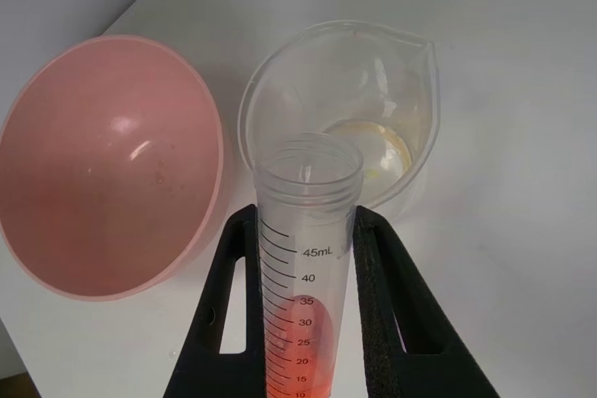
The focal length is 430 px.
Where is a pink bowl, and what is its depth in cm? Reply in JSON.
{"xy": [115, 155], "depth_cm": 30.8}
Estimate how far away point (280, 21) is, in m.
0.298
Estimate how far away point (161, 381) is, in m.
0.304
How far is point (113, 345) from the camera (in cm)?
31.8
